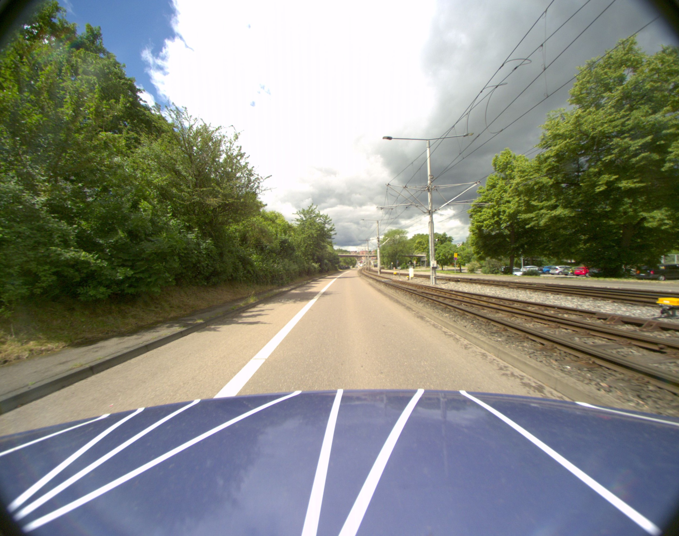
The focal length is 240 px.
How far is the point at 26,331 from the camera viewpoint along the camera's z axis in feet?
15.8

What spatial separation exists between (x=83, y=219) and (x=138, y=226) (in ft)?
3.72

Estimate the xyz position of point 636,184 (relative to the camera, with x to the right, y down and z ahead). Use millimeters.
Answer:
(15959, -4630, 12886)

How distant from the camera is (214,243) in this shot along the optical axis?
37.9ft

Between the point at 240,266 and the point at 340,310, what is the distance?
20.9 ft

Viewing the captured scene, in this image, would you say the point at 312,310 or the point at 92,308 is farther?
the point at 312,310

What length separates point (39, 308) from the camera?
17.7ft

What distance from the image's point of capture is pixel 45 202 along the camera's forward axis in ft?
17.7

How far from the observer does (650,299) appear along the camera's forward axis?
318 inches

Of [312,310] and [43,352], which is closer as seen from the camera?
[43,352]

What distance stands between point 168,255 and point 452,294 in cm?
1235

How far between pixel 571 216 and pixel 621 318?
44.0 feet

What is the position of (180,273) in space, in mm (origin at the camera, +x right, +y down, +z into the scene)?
(-6242, 126, 9300)

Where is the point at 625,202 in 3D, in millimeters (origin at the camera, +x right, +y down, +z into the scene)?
(17324, -4163, 14534)

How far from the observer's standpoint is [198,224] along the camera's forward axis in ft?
34.7

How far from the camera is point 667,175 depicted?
17.1 m

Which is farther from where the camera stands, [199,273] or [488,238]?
[488,238]

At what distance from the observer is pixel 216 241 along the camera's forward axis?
1100 cm

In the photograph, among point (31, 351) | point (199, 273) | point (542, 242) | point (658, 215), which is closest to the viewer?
point (31, 351)

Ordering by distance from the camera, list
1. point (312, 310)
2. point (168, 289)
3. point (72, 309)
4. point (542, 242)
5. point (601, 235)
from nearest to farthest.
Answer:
point (72, 309) < point (168, 289) < point (312, 310) < point (601, 235) < point (542, 242)

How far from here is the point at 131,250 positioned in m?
6.52

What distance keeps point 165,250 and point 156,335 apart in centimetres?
277

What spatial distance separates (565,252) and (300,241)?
101 feet
